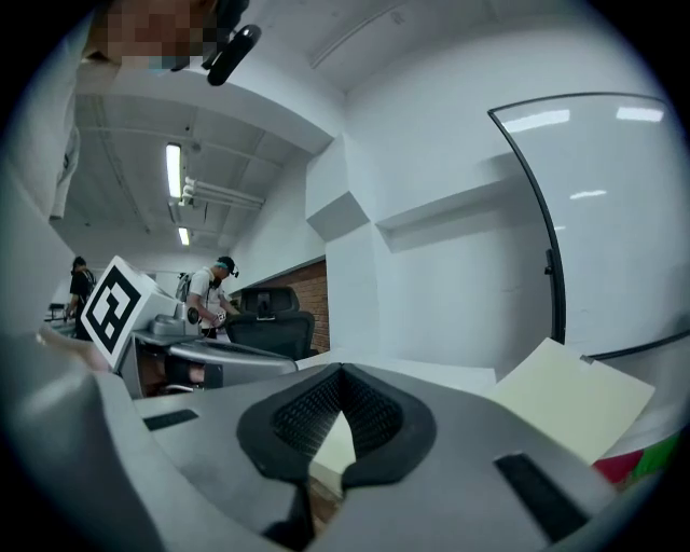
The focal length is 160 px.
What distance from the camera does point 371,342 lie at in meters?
0.812

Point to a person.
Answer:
(210,290)

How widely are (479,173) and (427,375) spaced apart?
0.841 m

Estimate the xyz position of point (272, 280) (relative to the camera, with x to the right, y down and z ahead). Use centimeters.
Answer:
(-102.9, -0.6, 216.6)

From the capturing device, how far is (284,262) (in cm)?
167.0

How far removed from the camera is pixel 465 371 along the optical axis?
18.84 inches

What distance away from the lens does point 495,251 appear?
56.7cm

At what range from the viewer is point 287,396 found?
0.065m

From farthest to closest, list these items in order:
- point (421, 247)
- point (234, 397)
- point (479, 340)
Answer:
point (421, 247), point (479, 340), point (234, 397)

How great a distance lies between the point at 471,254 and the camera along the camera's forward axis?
0.644 meters

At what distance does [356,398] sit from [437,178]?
0.869 metres

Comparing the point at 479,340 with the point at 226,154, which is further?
the point at 226,154

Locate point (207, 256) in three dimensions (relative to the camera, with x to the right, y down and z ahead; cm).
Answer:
(-411.8, -75.8, 395.9)

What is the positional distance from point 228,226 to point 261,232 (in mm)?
1897

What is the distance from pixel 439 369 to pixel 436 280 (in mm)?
425

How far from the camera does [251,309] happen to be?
78.7 centimetres

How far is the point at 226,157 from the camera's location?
5.503ft

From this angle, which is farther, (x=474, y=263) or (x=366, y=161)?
(x=366, y=161)
